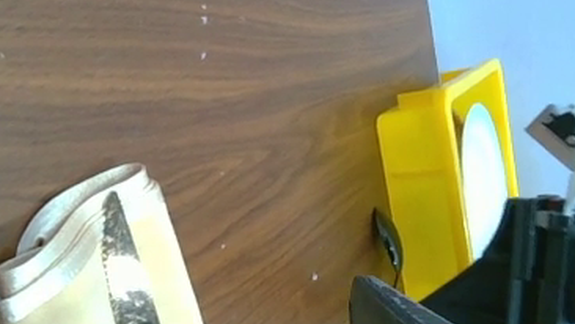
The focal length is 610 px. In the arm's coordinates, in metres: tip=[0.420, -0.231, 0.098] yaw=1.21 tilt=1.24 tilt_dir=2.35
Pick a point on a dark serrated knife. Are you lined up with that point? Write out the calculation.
Dark serrated knife: pixel (135, 316)
Spot straight below the gripper: (11, 293)
Gap right in the image ≈ 0.067 m
Gap up in the image ≈ -0.007 m
Image right, in the arm's axes = (cos(yaw), sin(yaw)) = (cos(1.21), sin(1.21)) = (0.353, 0.936)
Image up, in the arm's axes = (-sin(yaw), cos(yaw)) = (-0.936, 0.353)
Move = gap right × image right + gap up × image up = 0.067 × (0.353, 0.936) + (-0.007) × (-0.936, 0.353) = (0.030, 0.060) m
New position = tip + move = (0.420, -0.231) + (0.030, 0.060) = (0.450, -0.171) m
Distance to move = √(0.030² + 0.060²) = 0.067 m
Lined up (within 0.02 m)? 0.067 ≥ 0.02, so no
